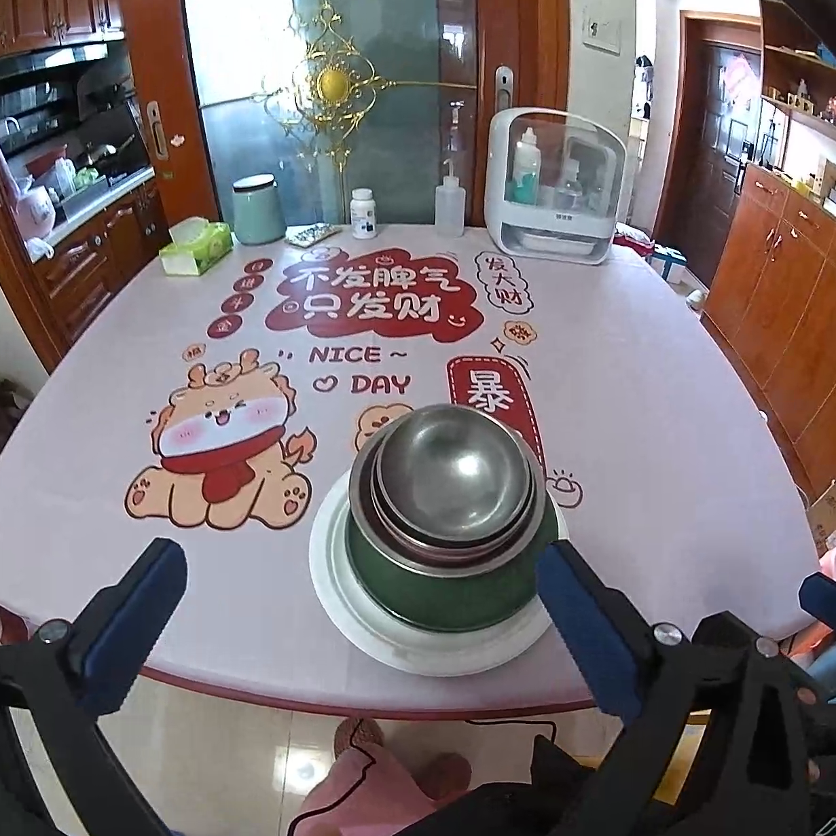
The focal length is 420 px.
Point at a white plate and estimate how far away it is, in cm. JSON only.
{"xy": [402, 646], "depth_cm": 28.0}
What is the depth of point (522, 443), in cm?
32.8
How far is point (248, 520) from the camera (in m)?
0.382
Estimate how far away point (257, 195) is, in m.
0.735
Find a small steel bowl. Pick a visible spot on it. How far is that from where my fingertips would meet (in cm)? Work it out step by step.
Where the fingertips would meet: at (355, 534), depth ≈ 13.1 cm
Small steel bowl: at (451, 472), depth ≈ 29.4 cm
Ahead = object depth − fingertip depth = 29.4 − 13.1 = 16.3 cm
Right of the fingertips ≈ 6.9 cm
Down from the fingertips ≈ -0.1 cm
Distance = √(ahead² + right² + down²) = √(16.3² + 6.9² + (-0.1)²) = 17.7 cm
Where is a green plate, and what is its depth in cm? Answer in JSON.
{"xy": [481, 600], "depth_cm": 27.0}
